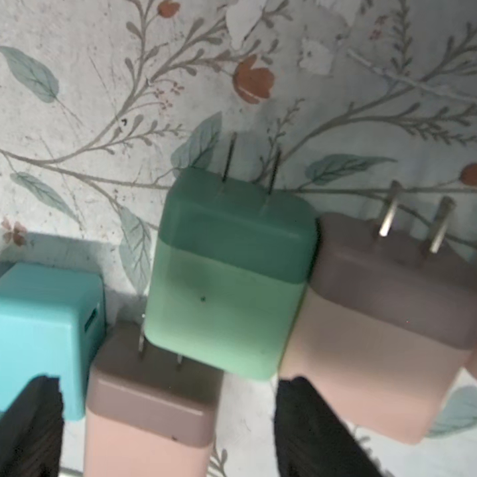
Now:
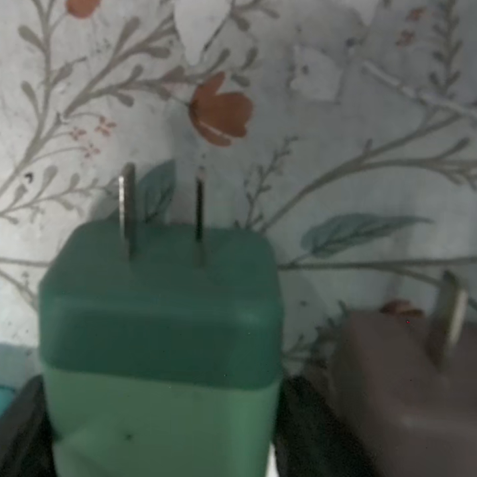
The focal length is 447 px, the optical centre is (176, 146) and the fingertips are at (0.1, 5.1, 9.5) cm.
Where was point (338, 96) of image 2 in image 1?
[331, 72]
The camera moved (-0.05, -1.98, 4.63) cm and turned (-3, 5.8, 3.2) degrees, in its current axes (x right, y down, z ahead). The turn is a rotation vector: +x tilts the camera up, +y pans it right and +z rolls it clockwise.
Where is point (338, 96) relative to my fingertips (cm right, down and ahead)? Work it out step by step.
Same point in image 1: (331, 72)
Lens distortion: small
Corrected for the turn = (331, 72) rotated by (3, -5.8, -3.2) degrees = (278, 43)
Disparity in x = 278 − 338 = -60 px
Pixels from centre = 278 − 176 = 102 px
Depth = (focal length × move right − pixels from centre × move ahead) / disparity = (447 × (-0.05) − 102 × 4.63) / (-60) = (-22.35 − 472.26) / (-60) = -494.61 / (-60) = 8.2 cm
Right of the camera = (x − centre x) × depth / focal length = (338 − 176) × 8.2 / 447 = 3.0 cm
Down from the camera = (y − centre y) × depth / focal length = (96 − 146) × 8.2 / 447 = -0.9 cm
From the fingertips = (right, down, depth) − fingertips = (3.0, -0.9, 8.2) − (0.1, 5.1, 9.5) = (2.9, -6.0, -1.3) cm
Between the fingers? no
